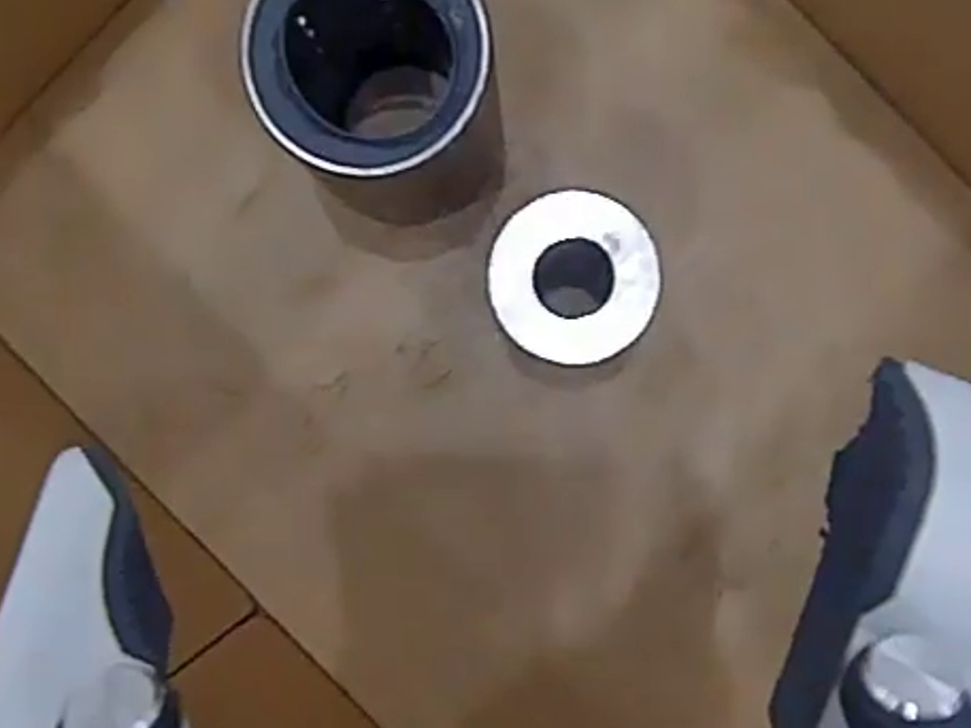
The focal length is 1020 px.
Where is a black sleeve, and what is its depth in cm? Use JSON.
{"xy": [371, 43], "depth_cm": 23.6}
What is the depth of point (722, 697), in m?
0.28
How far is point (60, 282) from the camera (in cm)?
27.8
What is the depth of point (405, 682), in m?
0.28
